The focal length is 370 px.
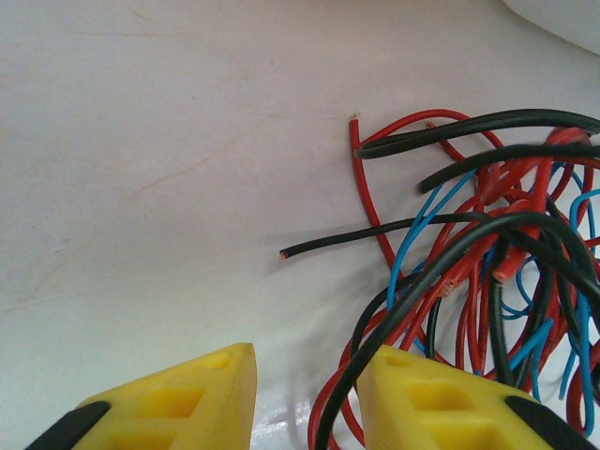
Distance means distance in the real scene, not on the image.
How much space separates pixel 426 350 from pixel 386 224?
5.1 centimetres

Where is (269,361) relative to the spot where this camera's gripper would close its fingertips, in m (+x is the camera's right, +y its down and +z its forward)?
(-0.012, 0.011, 0.030)

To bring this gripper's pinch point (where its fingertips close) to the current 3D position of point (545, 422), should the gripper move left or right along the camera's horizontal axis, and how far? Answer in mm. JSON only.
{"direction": "right", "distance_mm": 36}

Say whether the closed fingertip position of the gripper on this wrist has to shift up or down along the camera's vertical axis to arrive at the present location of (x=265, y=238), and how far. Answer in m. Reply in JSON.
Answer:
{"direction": "up", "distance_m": 0.030}

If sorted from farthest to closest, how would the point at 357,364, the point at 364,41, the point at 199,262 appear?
the point at 364,41, the point at 199,262, the point at 357,364

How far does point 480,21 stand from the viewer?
0.174 metres

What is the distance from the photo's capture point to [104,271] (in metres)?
0.106

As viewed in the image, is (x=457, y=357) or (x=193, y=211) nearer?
(x=193, y=211)

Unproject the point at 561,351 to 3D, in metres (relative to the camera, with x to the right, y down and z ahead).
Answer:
(0.131, 0.064, 0.183)

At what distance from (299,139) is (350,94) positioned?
0.030 m

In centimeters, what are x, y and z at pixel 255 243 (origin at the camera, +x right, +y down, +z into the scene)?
(-1.5, 0.6, 12.4)

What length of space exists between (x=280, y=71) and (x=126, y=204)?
0.230 ft

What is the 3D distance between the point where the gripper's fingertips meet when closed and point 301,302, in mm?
37

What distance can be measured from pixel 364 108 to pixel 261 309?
0.086 m

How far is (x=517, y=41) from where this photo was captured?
184 millimetres

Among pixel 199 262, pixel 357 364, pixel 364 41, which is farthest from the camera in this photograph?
pixel 364 41

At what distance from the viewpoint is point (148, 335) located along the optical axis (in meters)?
0.109

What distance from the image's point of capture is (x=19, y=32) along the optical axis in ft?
0.333

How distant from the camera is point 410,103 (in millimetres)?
155

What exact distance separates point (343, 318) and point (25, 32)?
132mm

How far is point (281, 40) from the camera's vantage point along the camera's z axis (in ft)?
0.436

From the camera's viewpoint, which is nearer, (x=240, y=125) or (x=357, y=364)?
(x=357, y=364)

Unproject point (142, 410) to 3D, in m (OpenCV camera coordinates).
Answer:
(-0.028, 0.032, 0.064)

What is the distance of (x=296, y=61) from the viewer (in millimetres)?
135

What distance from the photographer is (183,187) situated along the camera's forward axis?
116 millimetres

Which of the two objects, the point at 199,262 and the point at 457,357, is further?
the point at 457,357

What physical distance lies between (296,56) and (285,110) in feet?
0.070
